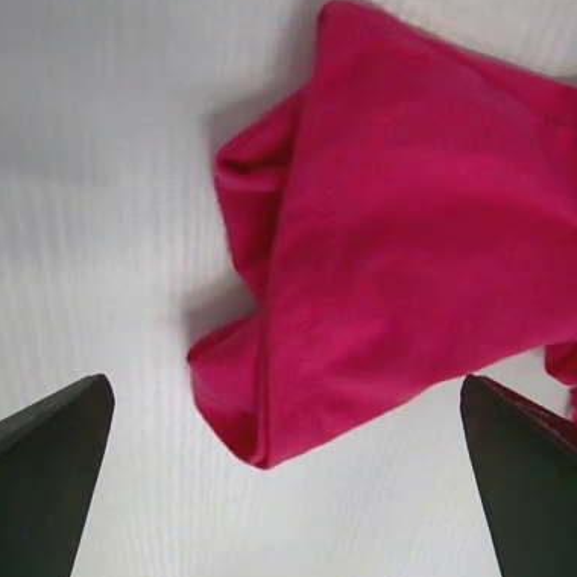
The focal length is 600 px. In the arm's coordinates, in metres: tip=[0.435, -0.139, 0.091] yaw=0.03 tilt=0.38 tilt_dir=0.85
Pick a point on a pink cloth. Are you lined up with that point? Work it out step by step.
Pink cloth: pixel (444, 210)
Where the gripper would land: (230, 255)
Gap right in the image ≈ 0.068 m
Gap up in the image ≈ 0.016 m
Image right, in the arm's axes = (cos(yaw), sin(yaw)) = (cos(0.03), sin(0.03)) = (1.000, 0.030)
Image up, in the arm's axes = (-sin(yaw), cos(yaw)) = (-0.030, 1.000)
Move = gap right × image right + gap up × image up = 0.068 × (1.000, 0.030) + 0.016 × (-0.030, 1.000) = (0.068, 0.018) m
Target = tip + move = (0.435, -0.139) + (0.068, 0.018) = (0.503, -0.121) m
Length of the move = √(0.068² + 0.018²) = 0.070 m
Lined up (within 0.02 m)? 0.070 ≥ 0.02, so no
